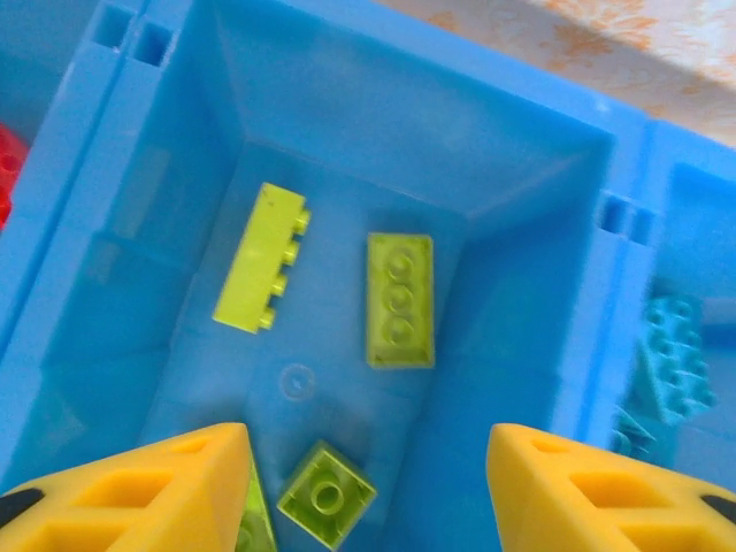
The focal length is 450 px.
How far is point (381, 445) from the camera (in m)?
0.228
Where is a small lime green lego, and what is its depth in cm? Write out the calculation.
Pixel: (280, 215)
Opposite edges: (239, 327), (288, 191)
Apparent span = √((288 - 239)² + (327 - 191)²) = 145 px
True span ≈ 6.3 cm
Depth = focal length · true span / apparent span = 450 · 6.3 / 145 = 19.6 cm
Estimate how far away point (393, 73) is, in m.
0.143
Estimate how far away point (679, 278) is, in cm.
23.9
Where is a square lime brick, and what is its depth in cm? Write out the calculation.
Pixel: (326, 499)
Opposite edges: (295, 471), (357, 519)
Apparent span = √((357 - 295)² + (519 - 471)²) = 78 px
True span ≈ 3.4 cm
Depth = focal length · true span / apparent span = 450 · 3.4 / 78 = 19.6 cm
